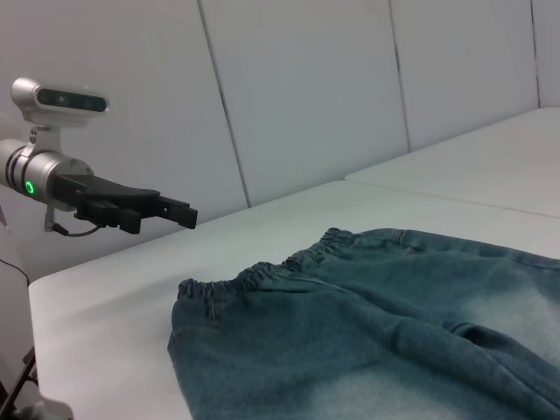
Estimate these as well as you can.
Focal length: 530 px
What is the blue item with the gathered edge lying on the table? It is a denim garment with an elastic waistband.
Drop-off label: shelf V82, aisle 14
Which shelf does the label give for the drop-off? The label gives shelf V82.
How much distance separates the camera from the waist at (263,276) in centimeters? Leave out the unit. 64.0
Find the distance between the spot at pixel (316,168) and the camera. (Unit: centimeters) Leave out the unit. 113.7
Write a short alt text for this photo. A robot arm with a black gripper reaches over a white table where a blue denim garment is laid out.
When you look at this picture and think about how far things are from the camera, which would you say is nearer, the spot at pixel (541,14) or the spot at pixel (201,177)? spot at pixel (201,177)
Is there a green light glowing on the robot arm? Yes, there is.
